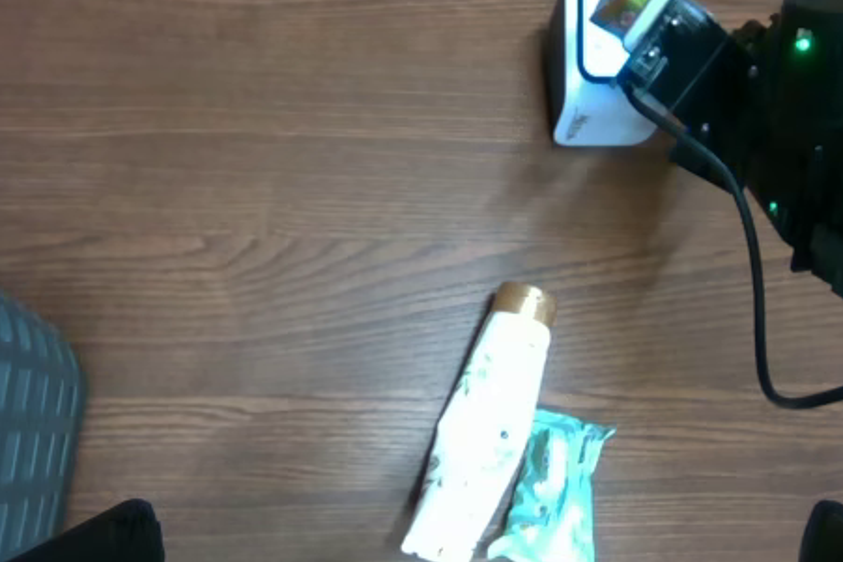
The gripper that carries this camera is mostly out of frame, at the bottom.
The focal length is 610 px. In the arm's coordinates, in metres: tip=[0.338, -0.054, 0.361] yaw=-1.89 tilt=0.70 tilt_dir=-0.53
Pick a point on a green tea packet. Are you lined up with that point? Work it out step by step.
Green tea packet: at (544, 542)
Going straight down, the gripper lands at: (381, 474)
Error right in the image ~ 0.114 m
Error up in the image ~ -0.045 m
Image right, in the arm's axes = (cos(yaw), sin(yaw)) = (cos(-1.89), sin(-1.89)) = (-0.314, -0.949)
Image up, in the arm's axes = (-sin(yaw), cos(yaw)) = (0.949, -0.314)
Move = error right * image right + error up * image up = 0.114 * (-0.314, -0.949) + (-0.045) * (0.949, -0.314) = (-0.079, -0.094) m
Goal = tip + move = (0.338, -0.054) + (-0.079, -0.094) = (0.259, -0.148) m
Length of the move = sqrt((-0.079)**2 + (-0.094)**2) = 0.123 m
Lined up (within 0.02 m)? 0.123 >= 0.02, so no
